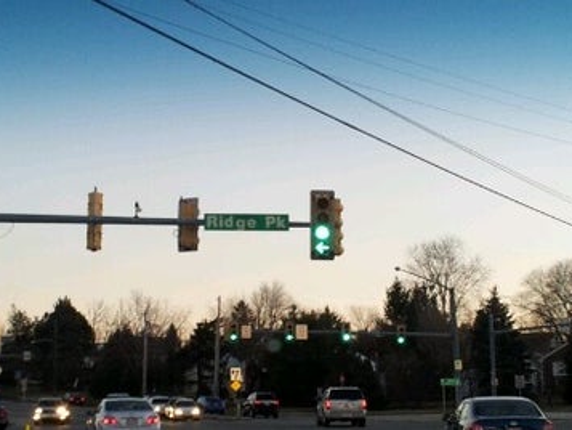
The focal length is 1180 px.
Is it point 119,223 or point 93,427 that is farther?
point 93,427

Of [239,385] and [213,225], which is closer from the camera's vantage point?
[213,225]

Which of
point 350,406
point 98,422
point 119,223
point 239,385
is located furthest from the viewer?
point 239,385

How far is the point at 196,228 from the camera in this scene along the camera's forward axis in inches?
991

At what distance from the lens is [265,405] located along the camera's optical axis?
245ft

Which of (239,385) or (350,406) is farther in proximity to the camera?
(239,385)

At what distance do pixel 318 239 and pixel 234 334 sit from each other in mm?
35214

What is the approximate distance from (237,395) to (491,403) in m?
52.2

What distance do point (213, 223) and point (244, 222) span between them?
0.74 metres

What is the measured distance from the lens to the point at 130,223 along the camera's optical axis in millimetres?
24831

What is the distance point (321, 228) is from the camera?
1015 inches

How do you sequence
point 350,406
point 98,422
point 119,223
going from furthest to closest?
point 350,406
point 98,422
point 119,223

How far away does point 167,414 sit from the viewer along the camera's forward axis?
2652 inches

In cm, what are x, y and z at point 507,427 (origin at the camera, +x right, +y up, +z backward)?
(388, -373, -2070)

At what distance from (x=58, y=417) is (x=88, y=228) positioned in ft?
113

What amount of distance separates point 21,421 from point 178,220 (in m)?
41.7

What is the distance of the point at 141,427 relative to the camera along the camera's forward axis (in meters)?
31.6

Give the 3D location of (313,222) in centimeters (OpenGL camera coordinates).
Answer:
(60, -16, -2583)

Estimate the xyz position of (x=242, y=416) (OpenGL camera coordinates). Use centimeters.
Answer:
(-288, -1338, -7852)

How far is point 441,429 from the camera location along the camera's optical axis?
47.6 m

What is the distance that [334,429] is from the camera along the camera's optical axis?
51.0m

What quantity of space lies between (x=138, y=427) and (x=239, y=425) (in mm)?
24978

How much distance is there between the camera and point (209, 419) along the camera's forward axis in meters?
71.1
